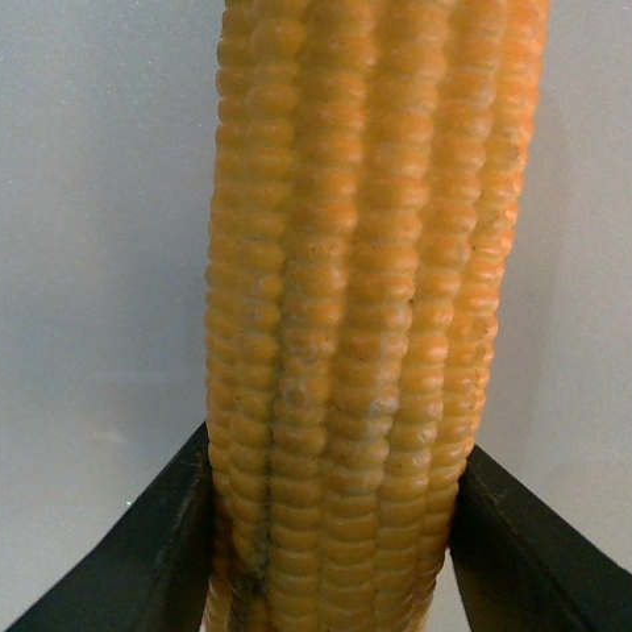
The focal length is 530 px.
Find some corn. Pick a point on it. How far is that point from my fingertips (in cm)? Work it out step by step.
Where the fingertips would meet: pixel (327, 440), depth ≈ 10.0 cm
Corn: pixel (374, 132), depth ≈ 6.3 cm
Ahead = object depth - fingertip depth = 6.3 - 10.0 = -3.7 cm
Right of the fingertips ≈ 0.3 cm
Down from the fingertips ≈ -4.5 cm
Straight-line distance = sqrt(ahead^2 + right^2 + down^2) = sqrt((-3.7)^2 + 0.3^2 + (-4.5)^2) = 5.8 cm
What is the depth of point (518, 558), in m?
0.069
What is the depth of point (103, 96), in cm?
11.8
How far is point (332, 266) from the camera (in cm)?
6.6
